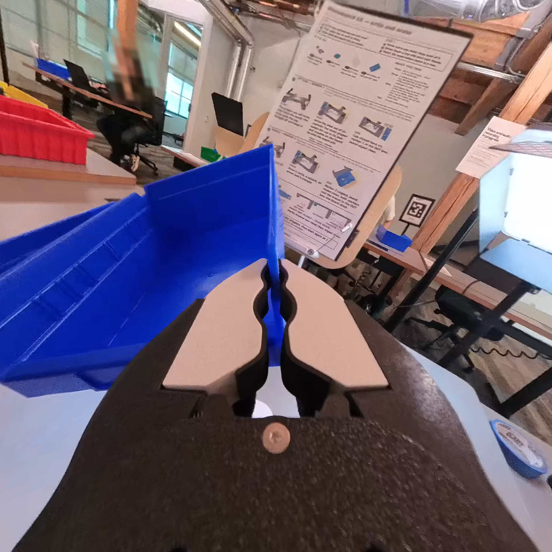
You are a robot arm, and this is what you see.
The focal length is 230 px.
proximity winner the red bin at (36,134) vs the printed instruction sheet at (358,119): printed instruction sheet
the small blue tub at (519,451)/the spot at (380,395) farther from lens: small blue tub at (519,451)
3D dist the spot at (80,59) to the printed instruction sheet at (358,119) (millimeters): 6882
